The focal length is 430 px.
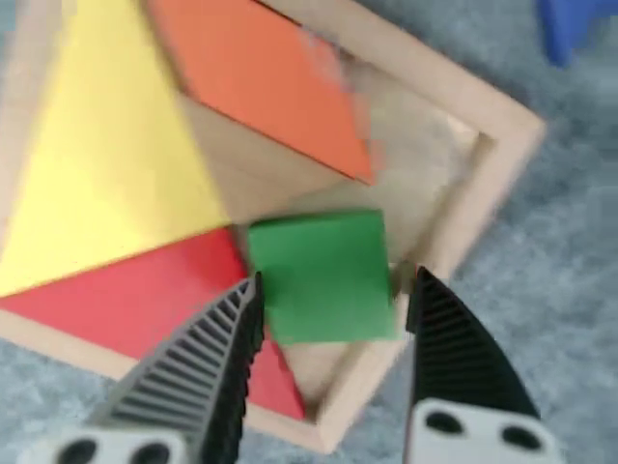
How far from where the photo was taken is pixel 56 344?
0.418 ft

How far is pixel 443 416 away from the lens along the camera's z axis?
0.244 feet

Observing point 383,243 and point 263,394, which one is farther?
point 263,394

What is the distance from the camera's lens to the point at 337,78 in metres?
0.105

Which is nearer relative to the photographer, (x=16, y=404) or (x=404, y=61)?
(x=404, y=61)

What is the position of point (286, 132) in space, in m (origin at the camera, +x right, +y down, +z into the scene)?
(-0.005, -0.025, 0.108)

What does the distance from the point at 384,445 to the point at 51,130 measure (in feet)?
0.473

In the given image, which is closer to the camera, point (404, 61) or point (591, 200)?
point (404, 61)

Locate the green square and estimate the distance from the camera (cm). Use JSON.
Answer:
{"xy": [323, 294], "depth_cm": 12.0}

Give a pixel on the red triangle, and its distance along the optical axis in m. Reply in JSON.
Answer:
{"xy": [135, 290], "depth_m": 0.122}

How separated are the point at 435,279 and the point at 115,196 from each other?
8.5 centimetres

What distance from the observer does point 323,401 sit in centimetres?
14.2

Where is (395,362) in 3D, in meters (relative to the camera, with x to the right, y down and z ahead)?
(0.029, 0.043, 0.145)

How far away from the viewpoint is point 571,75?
114 millimetres

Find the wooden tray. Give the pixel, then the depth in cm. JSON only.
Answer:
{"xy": [463, 97], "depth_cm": 10.6}

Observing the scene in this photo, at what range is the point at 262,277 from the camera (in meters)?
0.119

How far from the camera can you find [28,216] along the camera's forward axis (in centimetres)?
11.3

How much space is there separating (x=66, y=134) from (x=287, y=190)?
2.17 inches

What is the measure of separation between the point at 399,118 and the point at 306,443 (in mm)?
108

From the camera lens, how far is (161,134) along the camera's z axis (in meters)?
0.106
